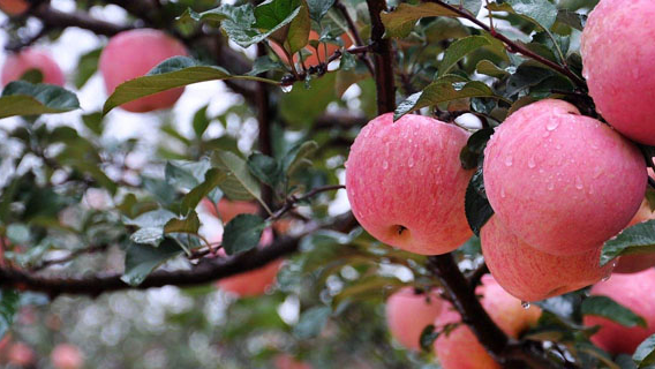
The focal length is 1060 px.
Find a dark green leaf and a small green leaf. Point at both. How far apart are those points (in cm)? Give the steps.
Dark green leaf: pixel (24, 103), depth ≈ 70.3 cm
Small green leaf: pixel (168, 80), depth ≈ 59.1 cm
Difference across the image ≈ 11.3 cm
Depth difference = 70.3 − 59.1 = 11.2 cm
Total distance = √(difference across the image² + depth difference²) = √(11.3² + 11.2²) = 15.9 cm
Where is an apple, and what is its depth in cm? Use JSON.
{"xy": [562, 178], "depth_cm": 50.4}
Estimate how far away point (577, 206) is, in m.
0.503
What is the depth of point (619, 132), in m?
0.519
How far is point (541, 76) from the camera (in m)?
0.554
